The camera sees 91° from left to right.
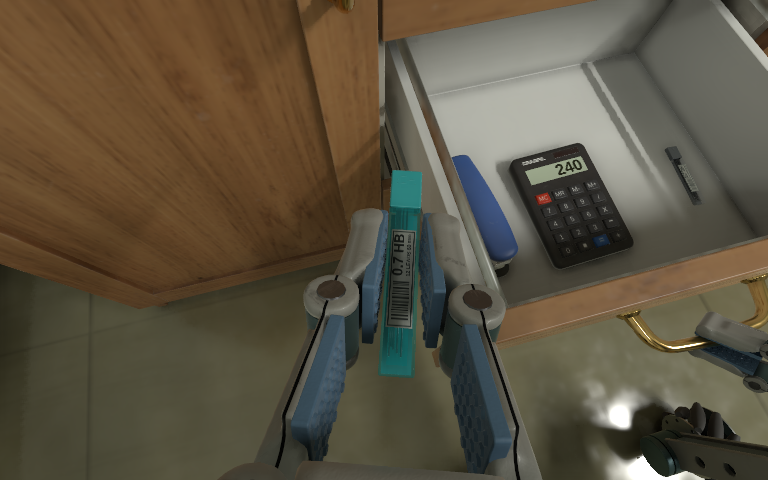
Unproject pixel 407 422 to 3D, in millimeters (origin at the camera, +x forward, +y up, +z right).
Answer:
(692, -331, 43)

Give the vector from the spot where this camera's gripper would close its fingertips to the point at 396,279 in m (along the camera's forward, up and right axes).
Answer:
(0.011, -0.008, -0.002)

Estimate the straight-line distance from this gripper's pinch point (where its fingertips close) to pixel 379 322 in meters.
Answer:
0.641

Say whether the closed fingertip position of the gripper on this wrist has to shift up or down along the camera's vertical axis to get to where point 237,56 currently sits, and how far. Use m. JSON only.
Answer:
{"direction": "up", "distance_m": 0.144}

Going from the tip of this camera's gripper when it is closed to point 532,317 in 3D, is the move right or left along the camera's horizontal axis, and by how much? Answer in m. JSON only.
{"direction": "right", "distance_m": 0.080}

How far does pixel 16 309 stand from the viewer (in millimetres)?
767

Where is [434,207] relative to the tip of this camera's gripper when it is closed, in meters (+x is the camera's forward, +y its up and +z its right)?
(0.253, 0.040, 0.045)

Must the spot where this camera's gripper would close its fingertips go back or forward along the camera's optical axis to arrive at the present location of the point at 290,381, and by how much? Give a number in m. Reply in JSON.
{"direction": "back", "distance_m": 0.048}

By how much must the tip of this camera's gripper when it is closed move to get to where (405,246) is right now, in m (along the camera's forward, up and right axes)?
(0.016, 0.005, 0.002)

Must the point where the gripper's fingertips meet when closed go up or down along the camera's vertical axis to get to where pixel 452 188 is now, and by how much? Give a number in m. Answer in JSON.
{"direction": "up", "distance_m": 0.051}

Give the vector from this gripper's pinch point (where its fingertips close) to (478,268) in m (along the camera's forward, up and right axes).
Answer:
(0.190, -0.017, 0.074)

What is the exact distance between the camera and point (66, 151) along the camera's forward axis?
326mm

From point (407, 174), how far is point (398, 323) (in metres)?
0.063

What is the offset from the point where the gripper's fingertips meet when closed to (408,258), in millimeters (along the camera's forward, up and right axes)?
(14, 0, 3)

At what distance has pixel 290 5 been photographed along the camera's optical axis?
10.24 inches

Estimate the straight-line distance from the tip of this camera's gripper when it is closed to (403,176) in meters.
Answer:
0.044

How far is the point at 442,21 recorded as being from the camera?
29.4 centimetres

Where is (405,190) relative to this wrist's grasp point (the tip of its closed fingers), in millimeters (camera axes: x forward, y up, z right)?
(25, 28, 2)
